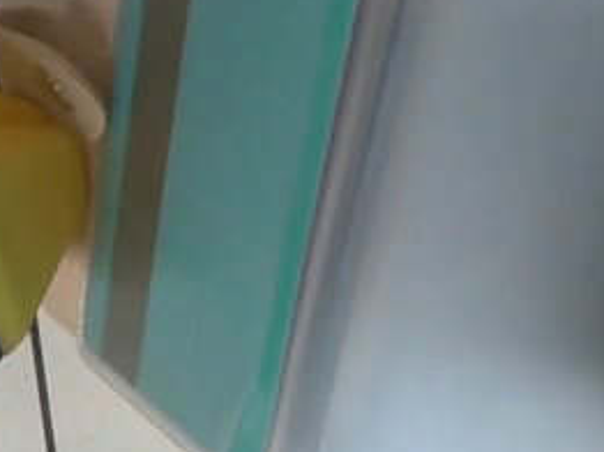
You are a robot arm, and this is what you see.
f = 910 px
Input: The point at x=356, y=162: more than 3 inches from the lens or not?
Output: Yes.
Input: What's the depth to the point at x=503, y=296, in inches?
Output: 4.6 inches.
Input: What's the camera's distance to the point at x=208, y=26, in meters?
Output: 0.147 meters.
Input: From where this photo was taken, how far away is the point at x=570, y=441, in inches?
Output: 4.5 inches.
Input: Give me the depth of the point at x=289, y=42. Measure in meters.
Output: 0.136 meters.
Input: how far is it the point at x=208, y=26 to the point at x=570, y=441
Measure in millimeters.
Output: 84 millimeters.
